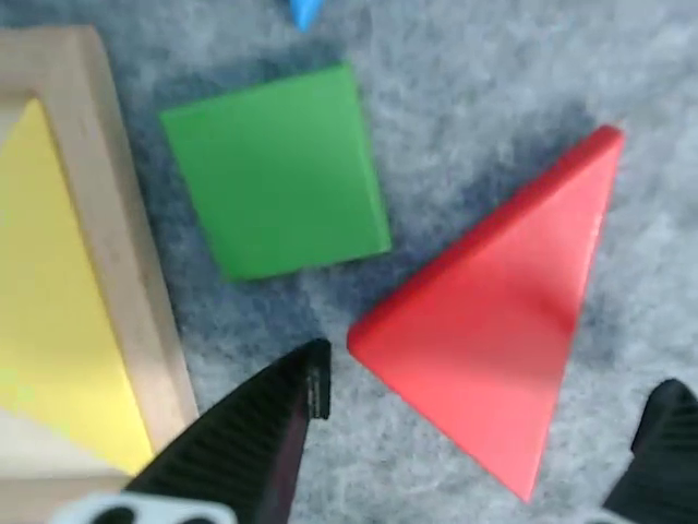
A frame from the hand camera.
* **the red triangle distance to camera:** 4 inches
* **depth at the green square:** 4 inches
